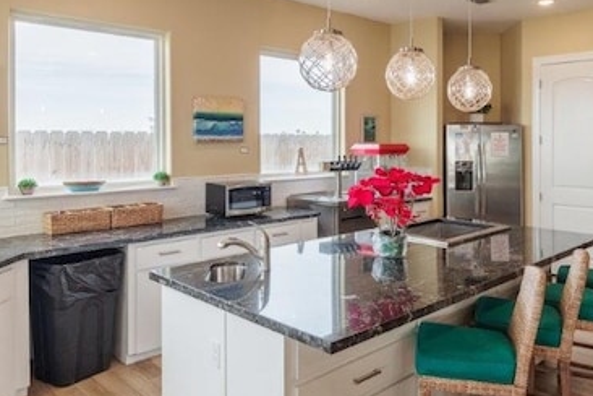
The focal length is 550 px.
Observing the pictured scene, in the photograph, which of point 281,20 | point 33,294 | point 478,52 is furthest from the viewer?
point 478,52

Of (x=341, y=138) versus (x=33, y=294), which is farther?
(x=341, y=138)

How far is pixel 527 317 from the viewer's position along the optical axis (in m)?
2.07

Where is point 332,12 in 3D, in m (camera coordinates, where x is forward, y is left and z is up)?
(5.47, -0.38, 1.91)

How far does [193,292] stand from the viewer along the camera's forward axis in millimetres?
2319

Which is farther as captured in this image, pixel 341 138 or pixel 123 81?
pixel 341 138

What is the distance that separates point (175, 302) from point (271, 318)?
0.74 metres

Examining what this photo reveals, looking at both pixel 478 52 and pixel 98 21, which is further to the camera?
pixel 478 52

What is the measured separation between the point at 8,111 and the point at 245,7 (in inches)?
82.0

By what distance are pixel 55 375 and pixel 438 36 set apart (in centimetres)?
455

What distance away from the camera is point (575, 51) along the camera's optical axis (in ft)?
17.0

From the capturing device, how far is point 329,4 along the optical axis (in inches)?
196

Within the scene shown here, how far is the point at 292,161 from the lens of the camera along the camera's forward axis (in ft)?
17.5

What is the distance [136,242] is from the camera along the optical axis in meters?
3.65

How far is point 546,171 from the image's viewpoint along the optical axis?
18.2ft

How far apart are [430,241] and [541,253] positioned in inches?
23.5

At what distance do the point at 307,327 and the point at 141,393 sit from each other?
74.3 inches

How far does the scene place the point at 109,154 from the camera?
419cm

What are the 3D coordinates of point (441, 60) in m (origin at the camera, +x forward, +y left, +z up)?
(5.73, -1.58, 1.49)

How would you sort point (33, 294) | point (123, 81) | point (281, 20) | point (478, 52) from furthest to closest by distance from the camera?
1. point (478, 52)
2. point (281, 20)
3. point (123, 81)
4. point (33, 294)

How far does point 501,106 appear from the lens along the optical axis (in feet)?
20.6

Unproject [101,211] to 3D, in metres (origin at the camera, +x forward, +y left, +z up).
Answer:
(3.90, 1.32, -0.08)

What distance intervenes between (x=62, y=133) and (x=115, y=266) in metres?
1.09
